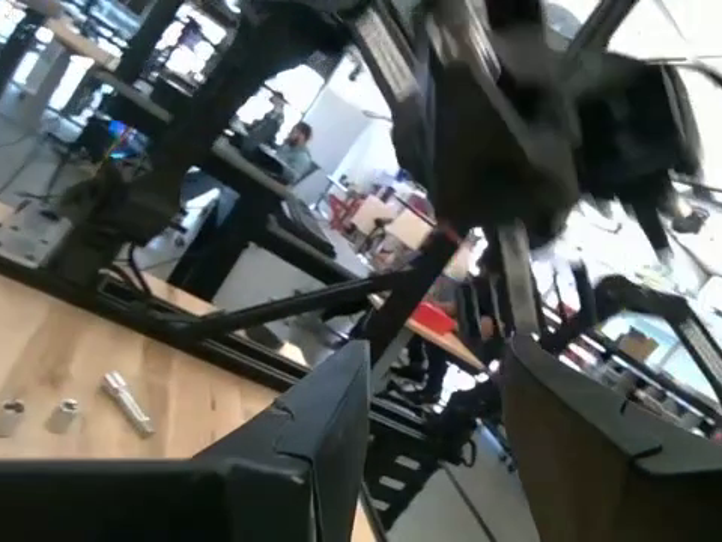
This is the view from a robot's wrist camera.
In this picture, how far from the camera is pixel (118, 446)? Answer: 40 cm
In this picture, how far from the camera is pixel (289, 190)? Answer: 114 cm
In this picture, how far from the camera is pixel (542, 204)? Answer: 19 cm
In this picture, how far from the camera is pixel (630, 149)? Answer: 22 cm
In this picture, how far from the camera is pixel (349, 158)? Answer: 372 cm
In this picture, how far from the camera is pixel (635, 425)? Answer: 6 cm
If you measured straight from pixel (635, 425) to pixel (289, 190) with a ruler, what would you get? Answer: 112 cm
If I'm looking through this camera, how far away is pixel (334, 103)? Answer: 362 cm
